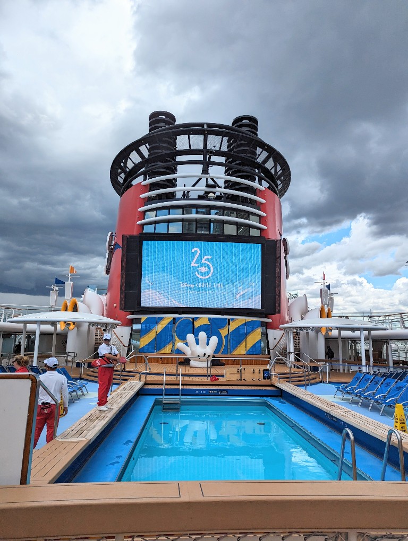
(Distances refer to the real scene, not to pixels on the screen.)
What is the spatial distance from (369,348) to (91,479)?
16.5m

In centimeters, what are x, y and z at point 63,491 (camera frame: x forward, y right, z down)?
(213, -83, 131)

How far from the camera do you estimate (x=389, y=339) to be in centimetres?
2214

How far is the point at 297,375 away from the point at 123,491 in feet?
51.1

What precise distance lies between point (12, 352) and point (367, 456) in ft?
74.9

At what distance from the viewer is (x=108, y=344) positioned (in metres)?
8.07

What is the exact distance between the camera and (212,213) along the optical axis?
84.8 ft

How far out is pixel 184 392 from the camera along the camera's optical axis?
13.8 m

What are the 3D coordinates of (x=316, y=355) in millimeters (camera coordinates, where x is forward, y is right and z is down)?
(22703, 7088, 5353)

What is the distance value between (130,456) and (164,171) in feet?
89.1

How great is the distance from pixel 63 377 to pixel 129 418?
4758 millimetres

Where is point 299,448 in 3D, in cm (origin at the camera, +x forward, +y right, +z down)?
(836, 220, 412)

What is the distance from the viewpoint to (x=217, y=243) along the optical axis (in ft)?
78.2

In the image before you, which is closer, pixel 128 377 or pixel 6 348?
pixel 128 377

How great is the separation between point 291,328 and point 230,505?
1780cm

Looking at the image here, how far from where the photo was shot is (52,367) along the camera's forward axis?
626cm

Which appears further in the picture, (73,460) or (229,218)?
(229,218)

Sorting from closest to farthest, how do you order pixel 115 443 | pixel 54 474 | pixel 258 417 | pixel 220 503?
pixel 220 503, pixel 54 474, pixel 115 443, pixel 258 417

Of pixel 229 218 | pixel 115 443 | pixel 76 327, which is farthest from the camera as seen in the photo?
pixel 229 218

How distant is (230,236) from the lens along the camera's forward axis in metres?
23.9

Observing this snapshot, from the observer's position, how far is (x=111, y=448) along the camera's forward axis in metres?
7.40

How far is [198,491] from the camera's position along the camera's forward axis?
2135 millimetres

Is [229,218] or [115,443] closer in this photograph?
[115,443]
